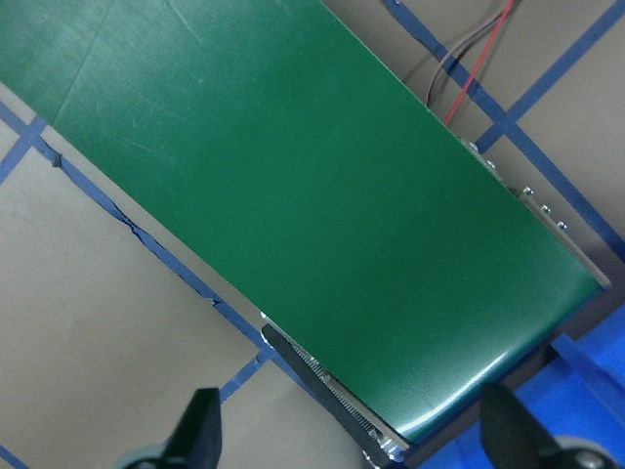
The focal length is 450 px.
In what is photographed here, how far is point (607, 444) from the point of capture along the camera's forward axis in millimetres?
253

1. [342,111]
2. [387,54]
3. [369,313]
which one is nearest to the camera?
[342,111]

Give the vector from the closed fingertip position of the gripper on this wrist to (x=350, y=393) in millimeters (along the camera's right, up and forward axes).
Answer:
(10, -40, 118)

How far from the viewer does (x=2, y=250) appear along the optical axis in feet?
1.147

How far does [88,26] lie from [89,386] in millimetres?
278

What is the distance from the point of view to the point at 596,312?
0.333m

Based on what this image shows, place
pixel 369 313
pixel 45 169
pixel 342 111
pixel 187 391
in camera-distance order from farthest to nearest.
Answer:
pixel 187 391
pixel 45 169
pixel 369 313
pixel 342 111

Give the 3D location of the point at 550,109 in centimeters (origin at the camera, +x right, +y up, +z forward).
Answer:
(15.7, 8.3, 30.2)

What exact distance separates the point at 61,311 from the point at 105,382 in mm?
68

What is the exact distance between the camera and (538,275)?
0.254 meters

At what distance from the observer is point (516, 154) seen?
0.310 metres

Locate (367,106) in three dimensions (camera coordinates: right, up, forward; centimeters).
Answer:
(2.8, 6.8, 23.9)

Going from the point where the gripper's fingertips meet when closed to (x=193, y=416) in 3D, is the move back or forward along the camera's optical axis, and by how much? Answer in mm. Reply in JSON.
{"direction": "back", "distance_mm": 33}

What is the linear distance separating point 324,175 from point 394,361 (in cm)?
11.8

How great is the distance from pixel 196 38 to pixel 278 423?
290 mm

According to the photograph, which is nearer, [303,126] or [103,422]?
[303,126]

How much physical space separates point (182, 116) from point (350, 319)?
148 mm

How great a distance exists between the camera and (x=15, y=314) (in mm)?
361

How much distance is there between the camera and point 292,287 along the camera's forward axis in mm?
265

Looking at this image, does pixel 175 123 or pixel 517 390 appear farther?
pixel 517 390

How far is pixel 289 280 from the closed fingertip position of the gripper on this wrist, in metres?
0.111

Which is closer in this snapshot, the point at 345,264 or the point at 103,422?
the point at 345,264

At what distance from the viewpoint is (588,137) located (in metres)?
0.305

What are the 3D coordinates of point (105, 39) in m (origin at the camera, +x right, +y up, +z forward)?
(-0.110, 0.103, 0.239)

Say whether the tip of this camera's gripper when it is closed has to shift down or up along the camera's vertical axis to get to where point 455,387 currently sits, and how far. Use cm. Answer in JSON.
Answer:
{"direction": "down", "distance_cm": 3.4}

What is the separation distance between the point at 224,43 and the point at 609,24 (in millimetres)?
244

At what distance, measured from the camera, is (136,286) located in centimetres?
35.0
